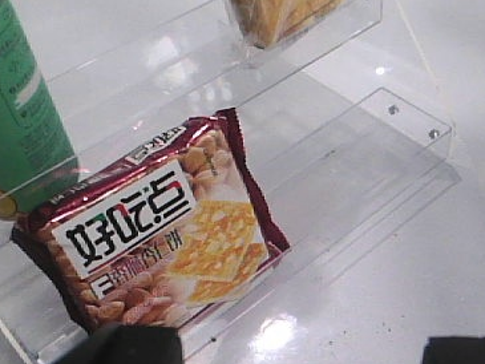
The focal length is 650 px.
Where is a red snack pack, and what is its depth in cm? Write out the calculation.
Pixel: (165, 237)
Edges: (62, 295), (254, 183)
Span in pixels = √((254 - 62)² + (295 - 183)²) = 222 px
True span ≈ 13.6 cm
Depth = focal length × true span / span in pixels = 650 × 13.6 / 222 = 39.8 cm
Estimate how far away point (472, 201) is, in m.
0.511
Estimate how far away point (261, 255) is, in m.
0.442
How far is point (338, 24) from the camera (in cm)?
48.0
